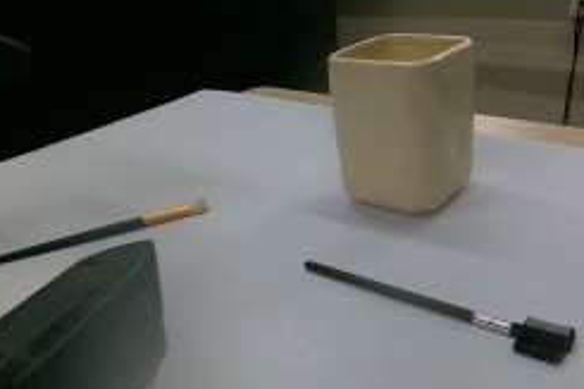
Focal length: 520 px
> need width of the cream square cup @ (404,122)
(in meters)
0.098 meters
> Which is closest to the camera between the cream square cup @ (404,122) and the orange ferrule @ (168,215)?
the cream square cup
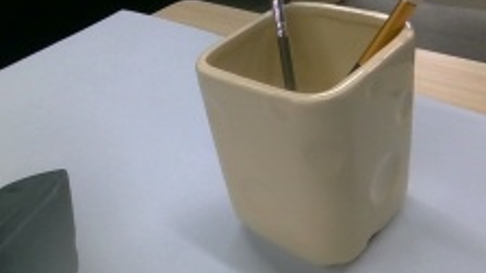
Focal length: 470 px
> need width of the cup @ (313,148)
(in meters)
0.097 meters
